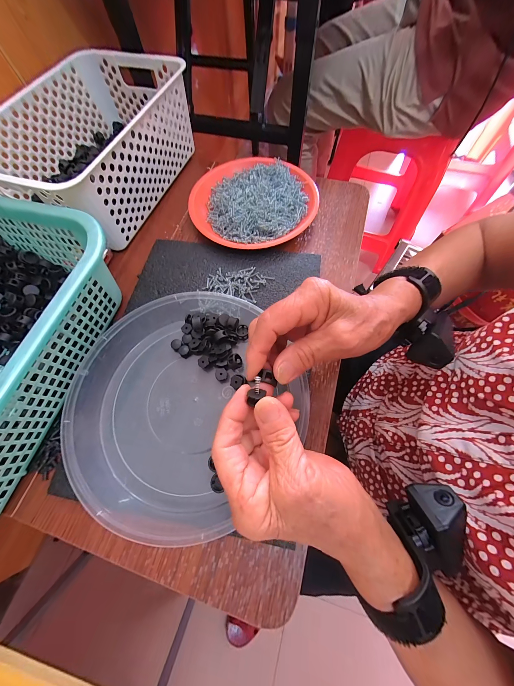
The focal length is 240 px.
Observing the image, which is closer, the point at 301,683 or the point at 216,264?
the point at 216,264

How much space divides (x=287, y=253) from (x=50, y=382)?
32.0 cm

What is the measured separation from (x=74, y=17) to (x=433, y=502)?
2.759ft

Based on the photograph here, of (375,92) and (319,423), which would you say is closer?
(319,423)

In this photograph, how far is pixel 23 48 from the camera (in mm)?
376

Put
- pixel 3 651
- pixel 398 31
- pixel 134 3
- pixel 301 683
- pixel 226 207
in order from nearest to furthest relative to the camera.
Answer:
pixel 3 651 → pixel 226 207 → pixel 398 31 → pixel 134 3 → pixel 301 683

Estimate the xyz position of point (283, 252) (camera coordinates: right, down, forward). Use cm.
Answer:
(3.8, -13.0, 34.1)

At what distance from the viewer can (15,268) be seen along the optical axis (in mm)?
302

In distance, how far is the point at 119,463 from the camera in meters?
0.24

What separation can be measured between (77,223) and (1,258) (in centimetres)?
13.9

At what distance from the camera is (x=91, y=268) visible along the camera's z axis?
0.24 m

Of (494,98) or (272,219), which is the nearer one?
(272,219)

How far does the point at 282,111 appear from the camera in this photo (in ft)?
1.90

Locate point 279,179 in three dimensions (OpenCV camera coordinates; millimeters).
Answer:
(35, -253, 365)

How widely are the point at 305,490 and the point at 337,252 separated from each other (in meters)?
0.32

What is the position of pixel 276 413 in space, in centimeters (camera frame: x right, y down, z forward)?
(1.3, 4.7, 15.8)

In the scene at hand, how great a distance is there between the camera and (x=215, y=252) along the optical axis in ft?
1.13

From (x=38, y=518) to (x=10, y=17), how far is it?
68.5 cm

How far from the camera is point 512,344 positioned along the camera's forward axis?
0.20 metres

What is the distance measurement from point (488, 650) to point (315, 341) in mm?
242

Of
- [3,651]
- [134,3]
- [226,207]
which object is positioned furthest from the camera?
[134,3]

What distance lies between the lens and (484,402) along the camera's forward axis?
0.20m

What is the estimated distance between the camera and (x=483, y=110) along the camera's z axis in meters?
0.50
